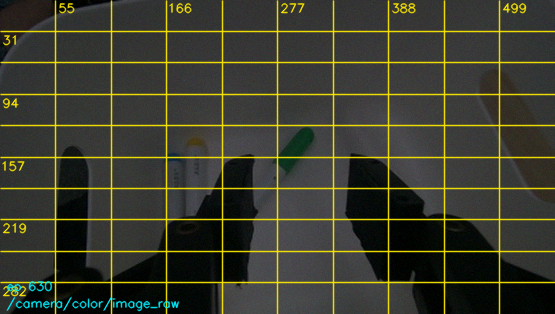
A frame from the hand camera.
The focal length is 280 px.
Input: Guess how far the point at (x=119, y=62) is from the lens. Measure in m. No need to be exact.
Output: From the viewpoint of this photo, the point at (x=119, y=62) is 0.17 metres away.
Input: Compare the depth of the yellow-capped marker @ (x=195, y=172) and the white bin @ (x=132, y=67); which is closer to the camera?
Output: Weighing the yellow-capped marker @ (x=195, y=172) against the white bin @ (x=132, y=67) for camera distance, the nearer is the white bin.
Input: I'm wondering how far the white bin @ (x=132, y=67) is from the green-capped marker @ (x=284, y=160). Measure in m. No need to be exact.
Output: As the crow flies, the green-capped marker @ (x=284, y=160) to the white bin @ (x=132, y=67) is 0.13 metres.
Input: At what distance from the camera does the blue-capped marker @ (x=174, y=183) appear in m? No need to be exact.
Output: The blue-capped marker @ (x=174, y=183) has a depth from the camera of 0.23 metres.
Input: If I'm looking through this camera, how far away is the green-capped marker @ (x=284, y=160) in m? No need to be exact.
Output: Seen from the camera, the green-capped marker @ (x=284, y=160) lies at a depth of 0.24 metres.
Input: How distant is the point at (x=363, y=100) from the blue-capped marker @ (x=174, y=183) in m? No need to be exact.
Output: Measured in 3D, the distance from the blue-capped marker @ (x=174, y=183) to the point at (x=363, y=100) is 0.18 metres.
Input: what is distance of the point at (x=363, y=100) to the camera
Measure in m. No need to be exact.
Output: Relative to the camera, the point at (x=363, y=100) sits at a depth of 0.26 metres.
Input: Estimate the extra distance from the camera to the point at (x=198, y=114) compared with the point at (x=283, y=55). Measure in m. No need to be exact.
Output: Compared with the point at (x=283, y=55), the point at (x=198, y=114) is farther from the lens by 0.03 metres.
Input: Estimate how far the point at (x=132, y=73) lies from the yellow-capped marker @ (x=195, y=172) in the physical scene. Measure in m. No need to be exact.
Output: Taking depth into account, the yellow-capped marker @ (x=195, y=172) and the point at (x=132, y=73) are 0.09 metres apart.
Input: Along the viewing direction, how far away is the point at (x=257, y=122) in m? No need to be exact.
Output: The depth of the point at (x=257, y=122) is 0.25 metres.
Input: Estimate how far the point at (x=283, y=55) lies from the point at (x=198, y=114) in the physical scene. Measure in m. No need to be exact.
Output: Measured in 3D, the distance from the point at (x=198, y=114) to the point at (x=283, y=55) is 0.08 metres.
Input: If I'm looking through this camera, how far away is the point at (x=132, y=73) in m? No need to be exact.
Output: The distance between the camera and the point at (x=132, y=73) comes out to 0.18 metres.
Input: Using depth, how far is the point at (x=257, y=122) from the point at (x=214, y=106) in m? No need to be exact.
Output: The direct distance between the point at (x=257, y=122) and the point at (x=214, y=106) works out to 0.04 metres.
